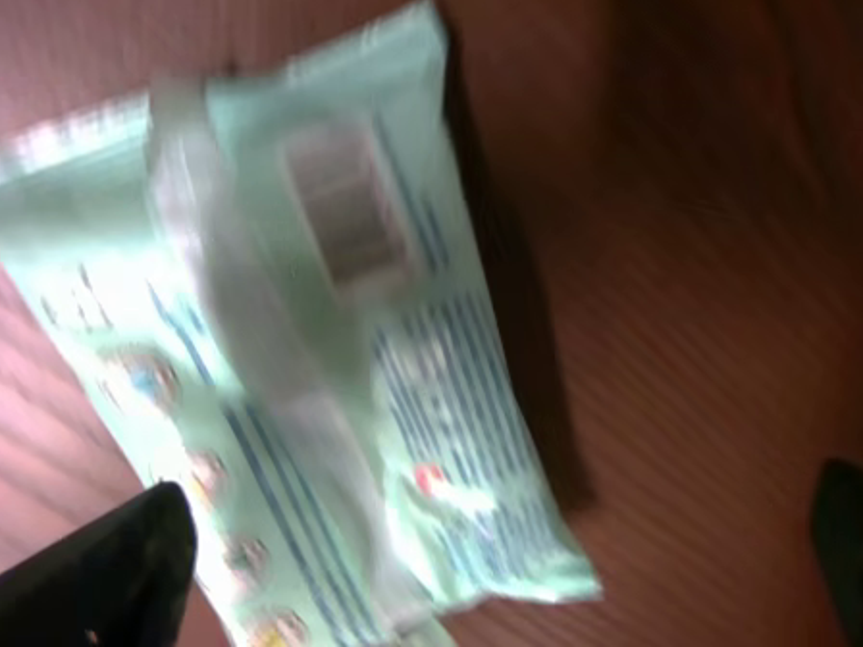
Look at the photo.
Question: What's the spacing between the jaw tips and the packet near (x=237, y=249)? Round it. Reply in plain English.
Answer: Straight-line range from the fingertips to the packet near (x=237, y=249): 0.07 meters.

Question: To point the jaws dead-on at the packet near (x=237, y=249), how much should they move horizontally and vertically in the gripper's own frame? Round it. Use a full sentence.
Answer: Aligning the claw with the packet near (x=237, y=249) in the gripper's own frame takes 0.05 meters to the left and 0.03 meters up.

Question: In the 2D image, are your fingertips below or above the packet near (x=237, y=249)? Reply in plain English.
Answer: The fingertips appear below the packet near (x=237, y=249) in the 2D image.

